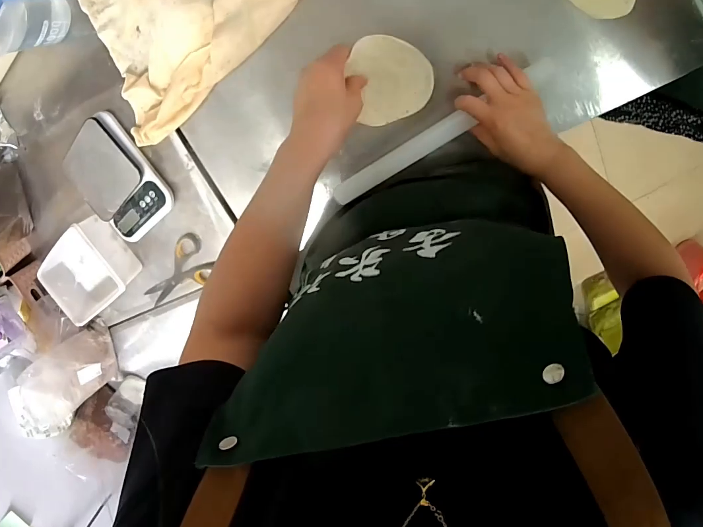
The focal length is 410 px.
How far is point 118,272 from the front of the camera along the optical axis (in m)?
0.61

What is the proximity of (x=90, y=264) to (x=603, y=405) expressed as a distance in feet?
2.80

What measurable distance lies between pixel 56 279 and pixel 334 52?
70.0cm

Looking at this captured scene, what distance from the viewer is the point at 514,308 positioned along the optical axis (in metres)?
0.22

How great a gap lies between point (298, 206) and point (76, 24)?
49.4 cm

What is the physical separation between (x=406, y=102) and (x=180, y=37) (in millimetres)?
308

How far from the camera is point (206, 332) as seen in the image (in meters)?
0.35

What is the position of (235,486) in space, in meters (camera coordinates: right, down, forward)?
(-0.061, 0.128, 0.199)

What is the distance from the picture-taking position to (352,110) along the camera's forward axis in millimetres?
384

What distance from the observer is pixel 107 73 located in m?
0.49

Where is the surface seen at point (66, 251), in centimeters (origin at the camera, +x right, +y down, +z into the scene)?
(-57.3, -1.7, 67.6)

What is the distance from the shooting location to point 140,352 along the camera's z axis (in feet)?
2.69

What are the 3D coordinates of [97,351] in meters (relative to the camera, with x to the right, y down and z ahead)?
(-0.544, 0.204, 0.746)

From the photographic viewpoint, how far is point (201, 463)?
7.98 inches

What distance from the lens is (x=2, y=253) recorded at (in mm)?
608

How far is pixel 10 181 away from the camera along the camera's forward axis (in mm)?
563
